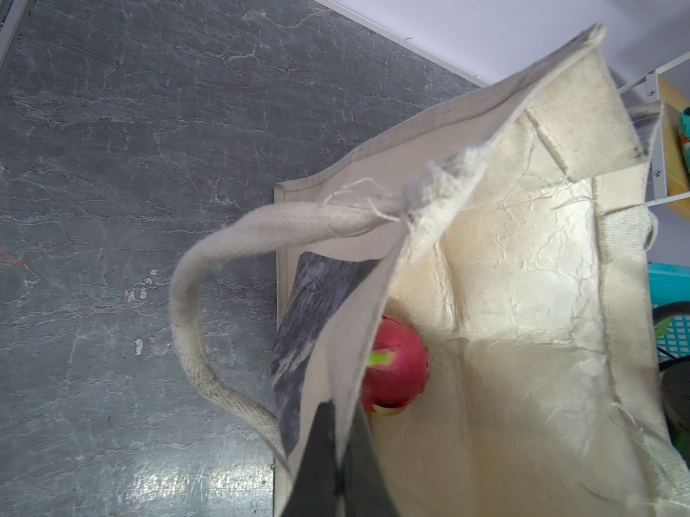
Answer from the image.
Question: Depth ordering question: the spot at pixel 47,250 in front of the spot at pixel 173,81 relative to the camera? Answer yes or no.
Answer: Yes

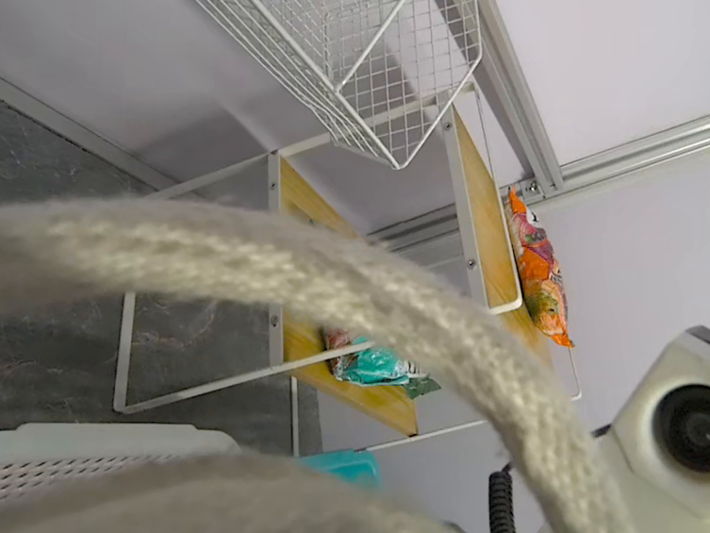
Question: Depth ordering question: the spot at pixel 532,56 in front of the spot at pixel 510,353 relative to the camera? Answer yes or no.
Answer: No

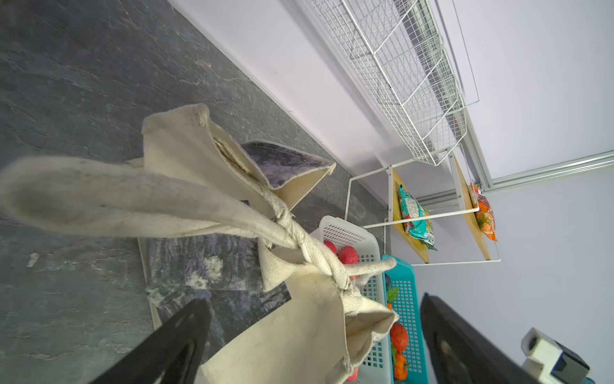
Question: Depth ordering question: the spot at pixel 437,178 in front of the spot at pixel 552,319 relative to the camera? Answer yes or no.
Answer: No

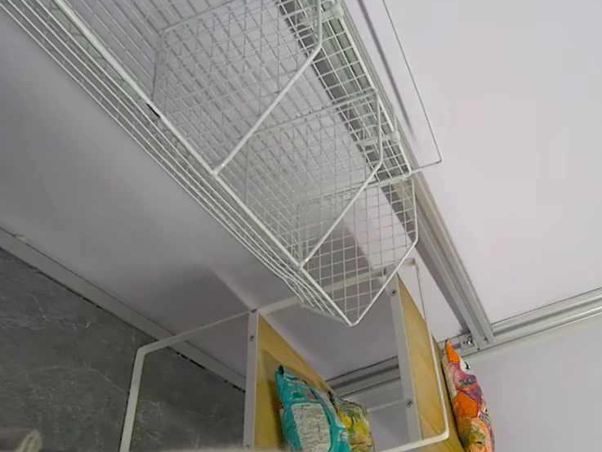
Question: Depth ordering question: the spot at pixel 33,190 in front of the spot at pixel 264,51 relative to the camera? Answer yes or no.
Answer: No

